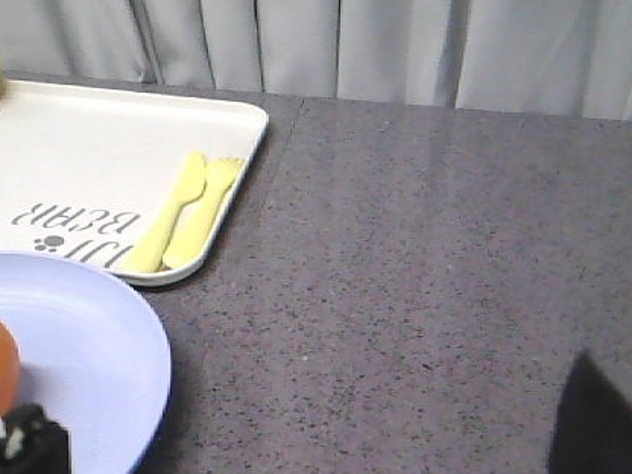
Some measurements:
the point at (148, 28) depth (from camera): 710 mm
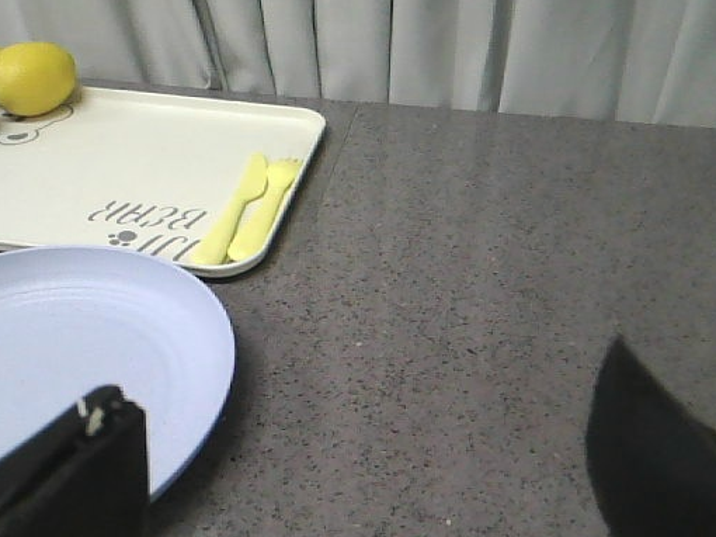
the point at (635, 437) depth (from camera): 100 mm
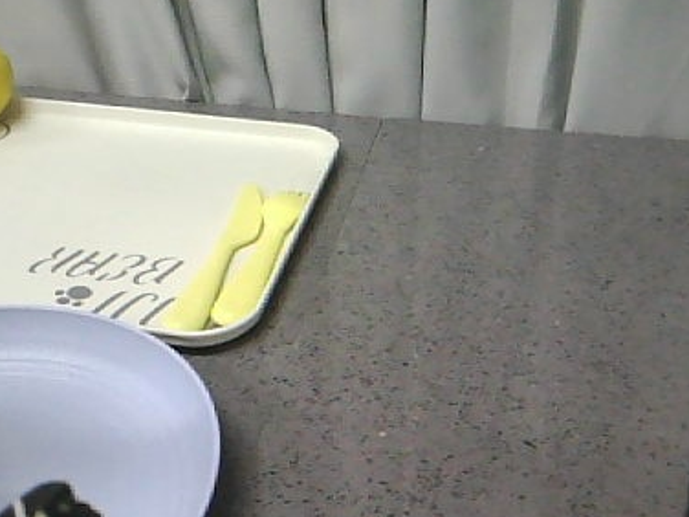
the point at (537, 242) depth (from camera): 558 mm
